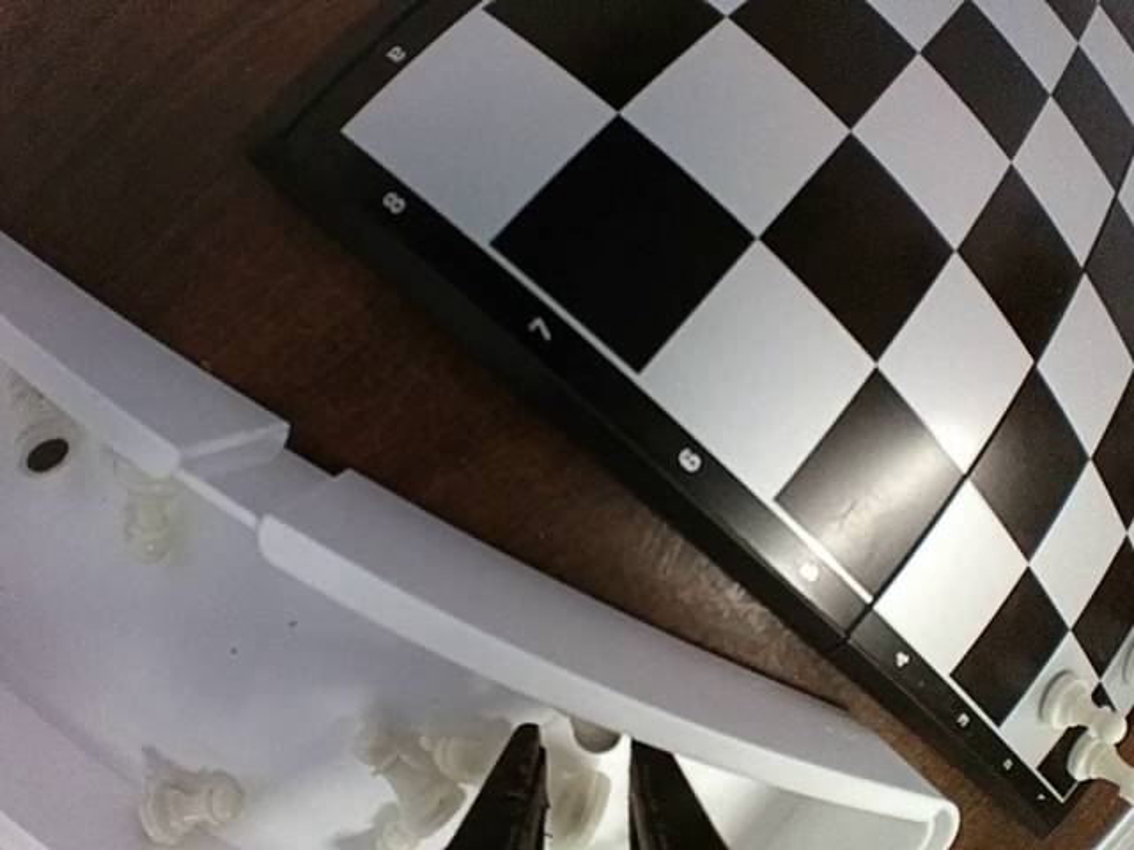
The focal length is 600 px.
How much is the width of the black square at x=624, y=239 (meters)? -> 0.031 meters
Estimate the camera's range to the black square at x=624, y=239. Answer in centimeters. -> 9.2 centimeters
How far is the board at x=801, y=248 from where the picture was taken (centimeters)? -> 9.5 centimeters
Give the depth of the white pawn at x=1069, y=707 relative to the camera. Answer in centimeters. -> 10.9 centimeters
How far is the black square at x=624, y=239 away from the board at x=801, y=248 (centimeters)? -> 3.1 centimeters
